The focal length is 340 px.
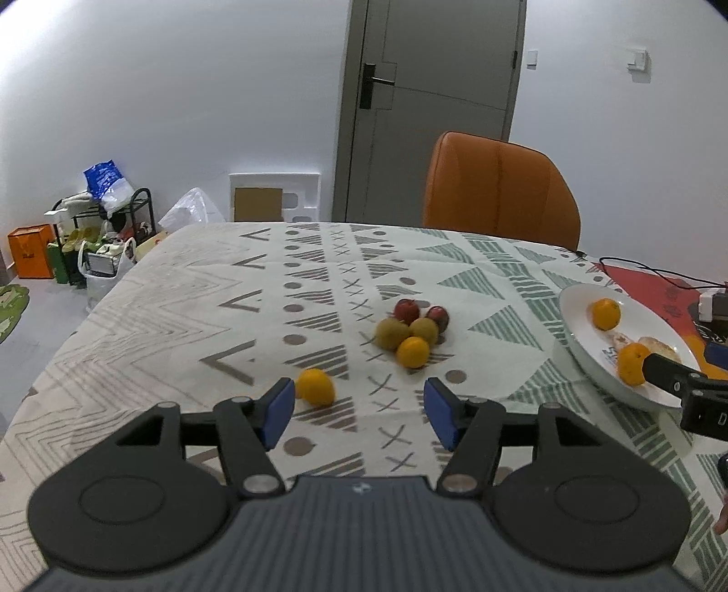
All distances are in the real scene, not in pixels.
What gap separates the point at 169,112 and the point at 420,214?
144.7 centimetres

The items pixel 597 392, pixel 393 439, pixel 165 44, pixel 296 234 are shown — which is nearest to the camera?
pixel 393 439

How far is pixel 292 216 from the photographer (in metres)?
1.678

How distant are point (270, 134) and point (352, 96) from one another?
1.442 feet

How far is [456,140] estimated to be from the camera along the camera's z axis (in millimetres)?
705

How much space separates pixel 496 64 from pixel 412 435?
185.7cm

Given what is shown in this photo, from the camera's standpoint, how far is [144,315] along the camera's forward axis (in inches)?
10.94

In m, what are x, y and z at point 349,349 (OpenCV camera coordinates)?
(-0.009, 0.037, 0.270)

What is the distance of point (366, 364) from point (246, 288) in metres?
0.157

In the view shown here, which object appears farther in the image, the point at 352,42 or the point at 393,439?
the point at 352,42

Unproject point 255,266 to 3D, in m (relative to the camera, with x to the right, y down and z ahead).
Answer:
(-0.122, -0.044, 0.377)

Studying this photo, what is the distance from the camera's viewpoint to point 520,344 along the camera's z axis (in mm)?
300

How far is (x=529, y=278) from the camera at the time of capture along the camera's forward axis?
0.413 m

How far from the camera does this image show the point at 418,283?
1.233ft

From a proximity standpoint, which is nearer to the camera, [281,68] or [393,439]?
[393,439]

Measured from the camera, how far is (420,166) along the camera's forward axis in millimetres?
1618

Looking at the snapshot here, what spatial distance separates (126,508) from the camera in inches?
1.70

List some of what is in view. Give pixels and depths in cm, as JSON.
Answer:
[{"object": "lone orange", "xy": [315, 386], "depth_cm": 22.1}, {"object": "white plate", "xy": [573, 337], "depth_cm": 25.8}, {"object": "rack", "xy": [143, 199], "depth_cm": 148.8}, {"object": "orange chair", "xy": [498, 191], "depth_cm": 77.7}]
